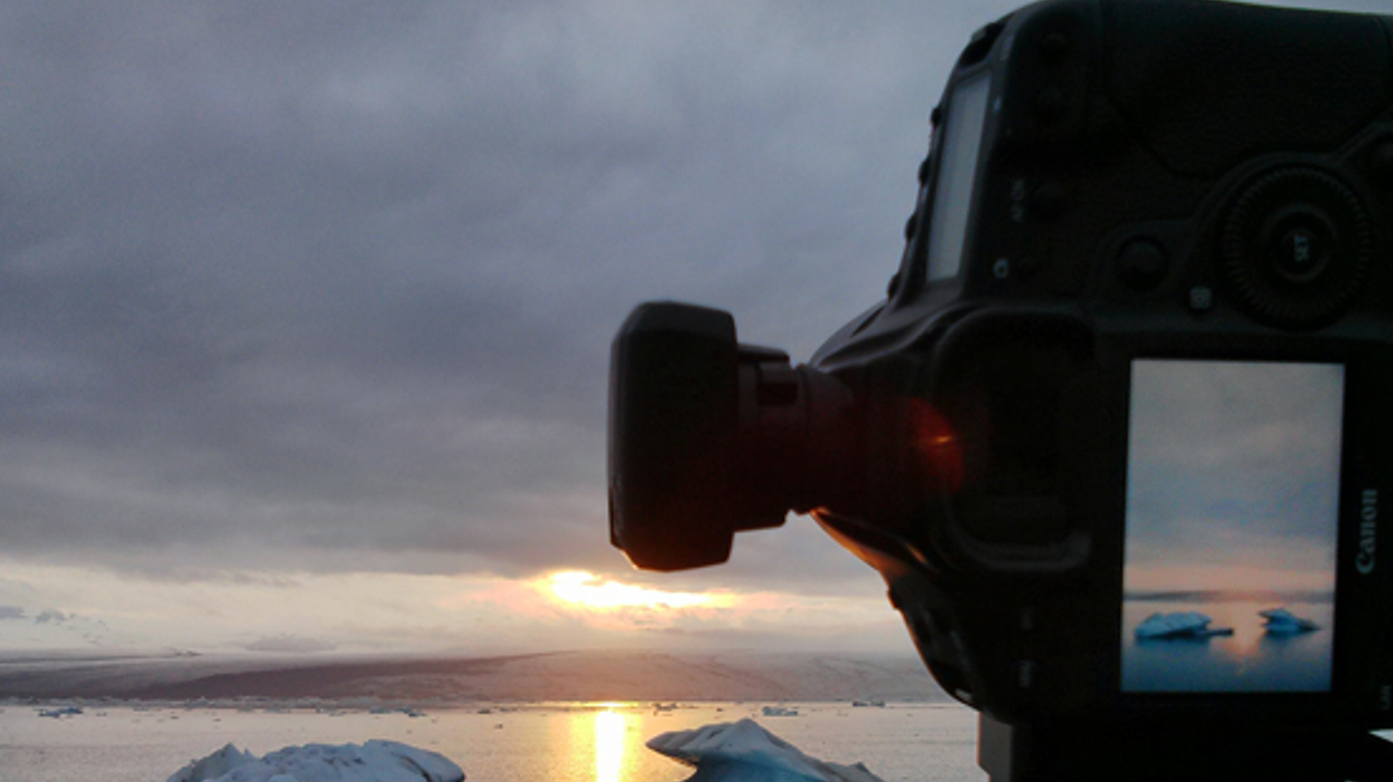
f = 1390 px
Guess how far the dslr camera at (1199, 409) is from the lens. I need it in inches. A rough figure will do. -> Approximately 11 inches
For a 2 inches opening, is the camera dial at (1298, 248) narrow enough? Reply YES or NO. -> YES
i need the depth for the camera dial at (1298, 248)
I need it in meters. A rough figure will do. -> Approximately 0.27 meters
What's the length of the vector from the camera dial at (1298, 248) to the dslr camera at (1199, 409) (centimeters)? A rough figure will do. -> Approximately 4 centimeters
